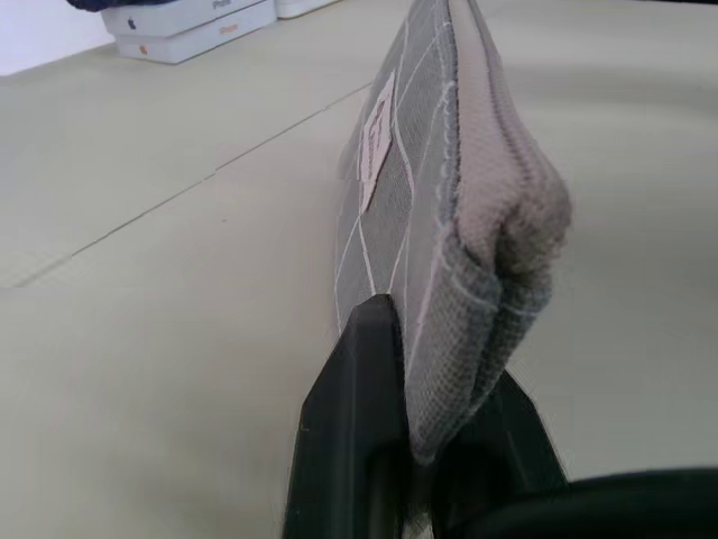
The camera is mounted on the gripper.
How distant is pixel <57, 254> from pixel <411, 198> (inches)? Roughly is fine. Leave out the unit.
9

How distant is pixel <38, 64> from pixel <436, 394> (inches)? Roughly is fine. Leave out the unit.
25

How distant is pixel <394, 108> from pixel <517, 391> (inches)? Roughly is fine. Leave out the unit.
4

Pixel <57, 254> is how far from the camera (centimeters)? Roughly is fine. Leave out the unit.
23

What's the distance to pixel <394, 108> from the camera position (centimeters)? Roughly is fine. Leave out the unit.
13

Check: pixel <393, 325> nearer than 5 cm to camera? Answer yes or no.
no

